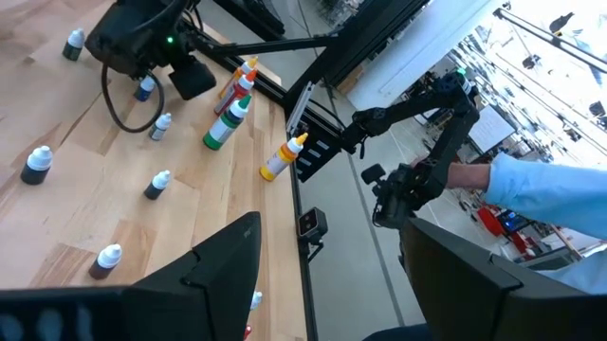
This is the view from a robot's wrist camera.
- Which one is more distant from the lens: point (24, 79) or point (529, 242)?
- Point (529, 242).
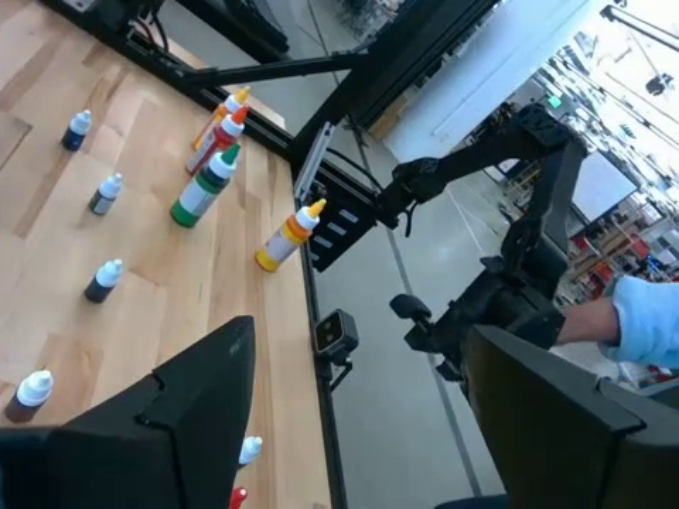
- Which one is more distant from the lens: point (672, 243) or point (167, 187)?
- Point (672, 243).
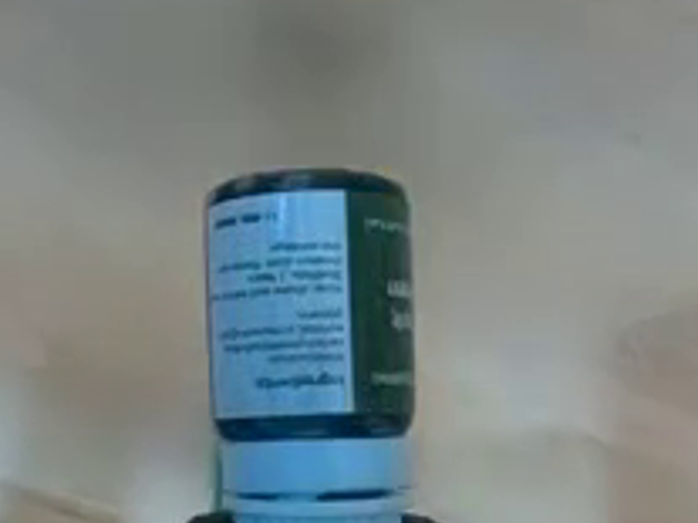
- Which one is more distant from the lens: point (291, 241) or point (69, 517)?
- Point (69, 517).
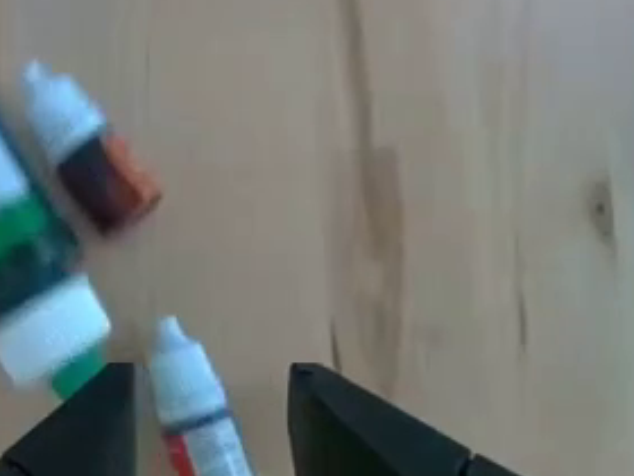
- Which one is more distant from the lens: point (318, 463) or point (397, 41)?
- Point (397, 41).
